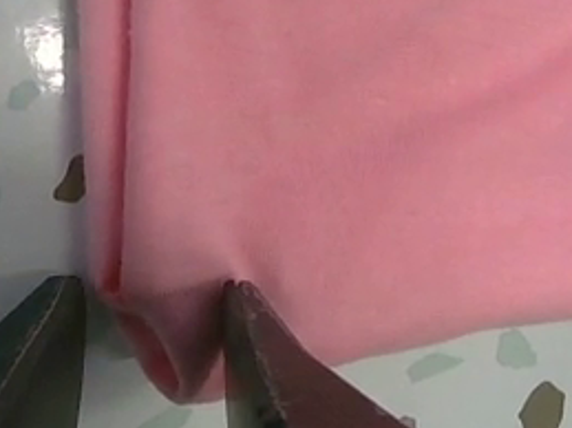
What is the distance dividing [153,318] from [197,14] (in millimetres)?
53

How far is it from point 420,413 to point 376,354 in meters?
0.031

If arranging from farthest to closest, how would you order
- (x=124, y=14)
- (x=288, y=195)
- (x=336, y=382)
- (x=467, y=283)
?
(x=467, y=283) > (x=288, y=195) > (x=124, y=14) > (x=336, y=382)

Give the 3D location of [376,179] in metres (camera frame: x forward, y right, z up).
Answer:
(0.161, 0.016, 0.007)

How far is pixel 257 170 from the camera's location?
5.86 inches

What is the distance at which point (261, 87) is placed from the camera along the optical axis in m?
0.145

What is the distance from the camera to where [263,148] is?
0.148 metres

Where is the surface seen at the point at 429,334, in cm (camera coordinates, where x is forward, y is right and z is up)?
(18.3, 2.9, -2.4)

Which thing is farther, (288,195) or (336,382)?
(288,195)

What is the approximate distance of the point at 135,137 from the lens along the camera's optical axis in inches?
5.43

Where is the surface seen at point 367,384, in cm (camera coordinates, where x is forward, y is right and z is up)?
(19.4, 1.7, -3.7)

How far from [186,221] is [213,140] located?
0.015 m

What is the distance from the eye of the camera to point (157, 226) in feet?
0.472

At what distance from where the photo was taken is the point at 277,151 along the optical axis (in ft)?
0.491

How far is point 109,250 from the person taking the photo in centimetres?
14.7

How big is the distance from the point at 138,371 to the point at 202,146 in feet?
0.157

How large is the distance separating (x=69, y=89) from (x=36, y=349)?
0.160ft

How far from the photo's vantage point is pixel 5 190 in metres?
0.137

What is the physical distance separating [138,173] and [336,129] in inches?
1.46

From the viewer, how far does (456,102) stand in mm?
164

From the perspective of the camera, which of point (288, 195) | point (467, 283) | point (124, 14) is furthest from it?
point (467, 283)

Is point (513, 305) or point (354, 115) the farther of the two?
point (513, 305)

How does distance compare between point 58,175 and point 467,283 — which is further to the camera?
point 467,283
